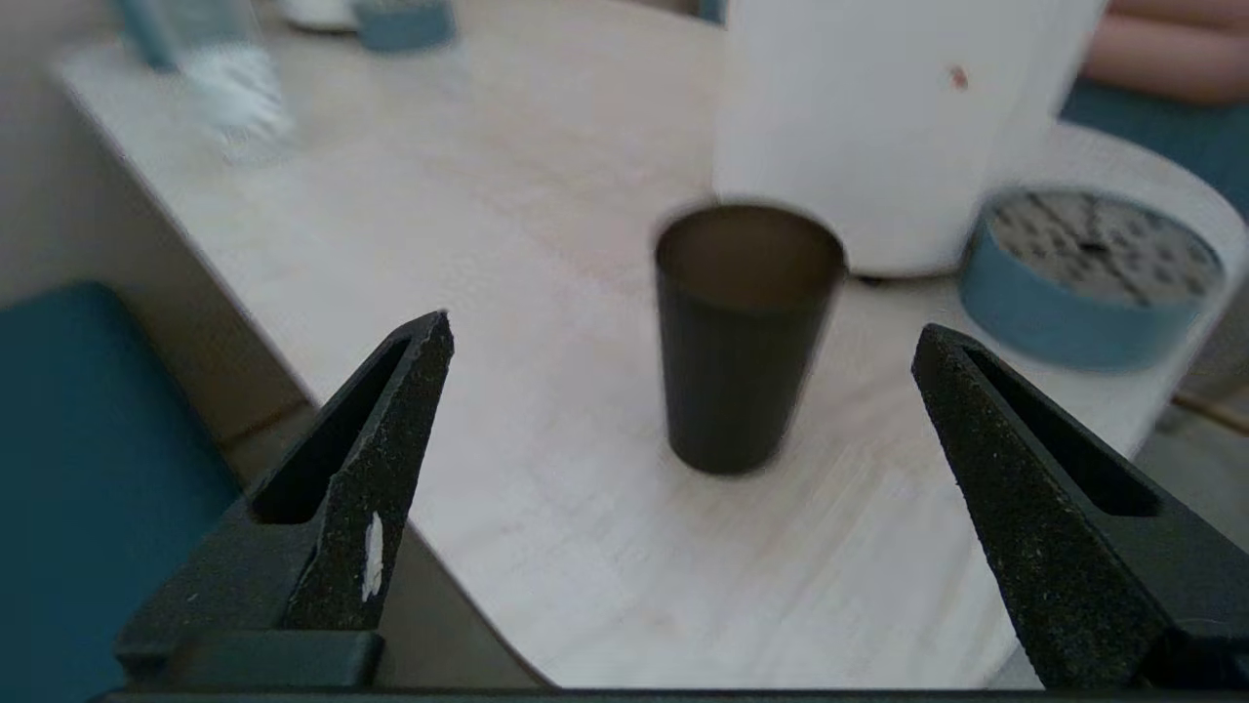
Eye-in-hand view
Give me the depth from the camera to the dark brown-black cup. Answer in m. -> 0.29
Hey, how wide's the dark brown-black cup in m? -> 0.07
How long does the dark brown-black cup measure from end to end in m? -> 0.14
